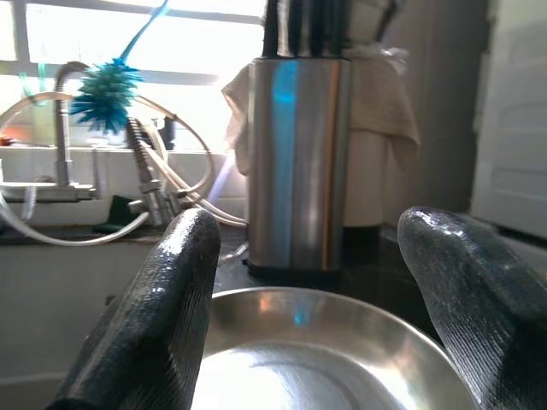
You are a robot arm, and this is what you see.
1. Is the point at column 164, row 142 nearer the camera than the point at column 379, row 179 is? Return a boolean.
False
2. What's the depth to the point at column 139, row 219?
About 0.540 m.
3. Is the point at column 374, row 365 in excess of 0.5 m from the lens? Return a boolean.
False
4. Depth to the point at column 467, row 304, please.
About 0.069 m.
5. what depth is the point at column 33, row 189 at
About 0.481 m.
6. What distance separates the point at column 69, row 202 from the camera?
About 0.520 m.
